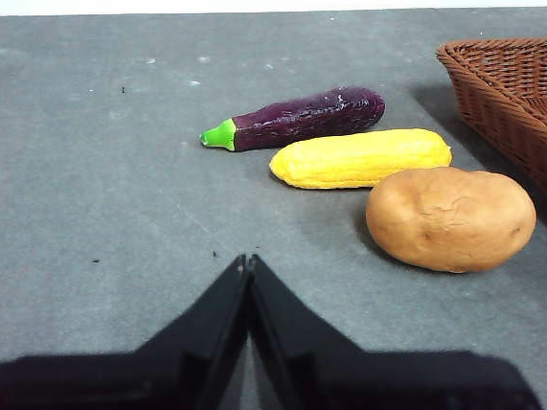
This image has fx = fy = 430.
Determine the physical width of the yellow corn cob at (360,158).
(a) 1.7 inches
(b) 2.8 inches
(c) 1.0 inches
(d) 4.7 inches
a
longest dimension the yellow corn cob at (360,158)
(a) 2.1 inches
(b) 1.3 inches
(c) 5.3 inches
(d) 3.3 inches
c
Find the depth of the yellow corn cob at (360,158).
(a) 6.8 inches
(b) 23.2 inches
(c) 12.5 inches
c
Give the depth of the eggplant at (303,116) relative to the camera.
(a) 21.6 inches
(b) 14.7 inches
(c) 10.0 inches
b
